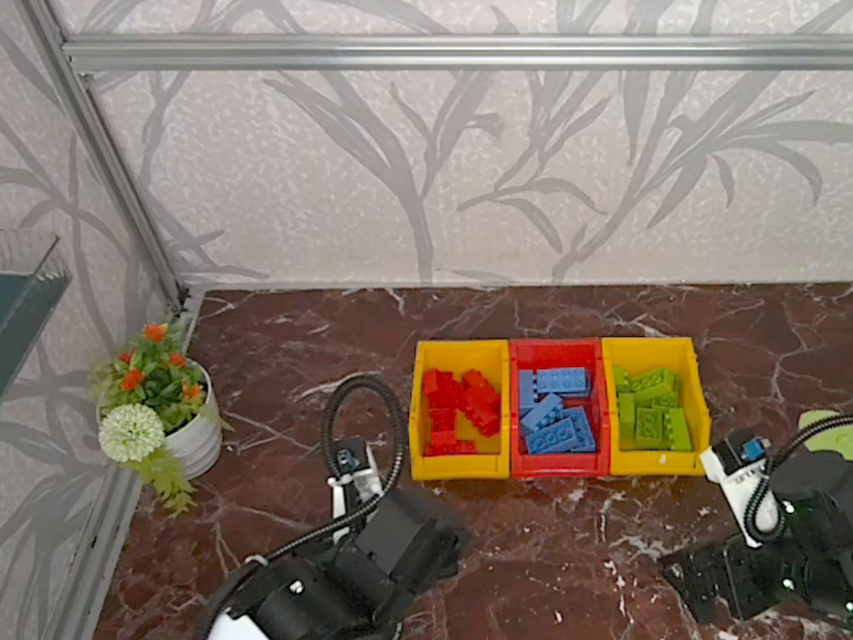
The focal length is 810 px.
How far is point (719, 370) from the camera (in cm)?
114.0
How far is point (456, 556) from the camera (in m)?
0.618
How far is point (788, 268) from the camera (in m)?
1.260
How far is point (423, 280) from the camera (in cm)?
126.6
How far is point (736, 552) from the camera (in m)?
0.668
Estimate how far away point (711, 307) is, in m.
1.214
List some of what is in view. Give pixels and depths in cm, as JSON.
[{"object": "green lego long", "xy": [642, 425], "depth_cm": 104.4}, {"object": "red middle bin", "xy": [529, 356], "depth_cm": 111.2}, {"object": "red lego", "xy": [446, 396], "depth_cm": 104.0}, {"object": "blue lego near bins", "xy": [548, 380], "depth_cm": 108.5}, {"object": "blue lego tilted", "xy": [553, 427], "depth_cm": 103.3}]
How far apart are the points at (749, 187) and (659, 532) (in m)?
0.504
